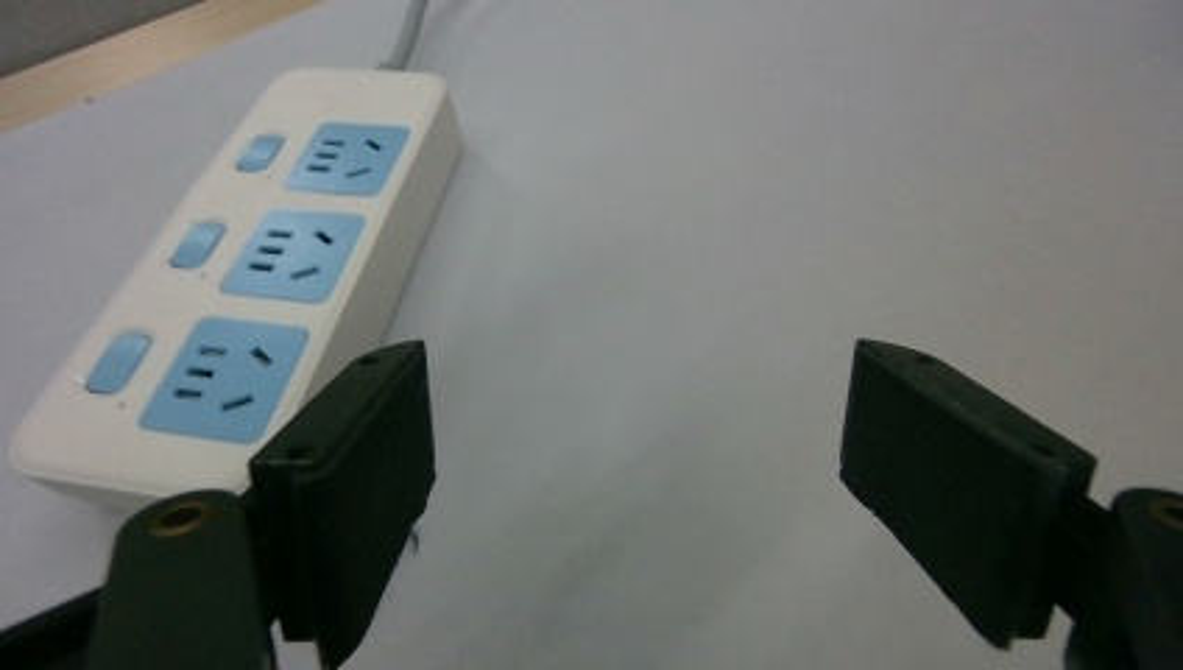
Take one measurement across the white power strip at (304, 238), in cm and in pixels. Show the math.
True size ≈ 16.6 cm
Edges: (110, 505), (423, 77)
Apparent size = √((423 - 110)² + (505 - 77)²) = 530 px
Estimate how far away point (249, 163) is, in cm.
20.2
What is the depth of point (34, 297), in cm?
21.4
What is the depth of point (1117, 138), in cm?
24.0
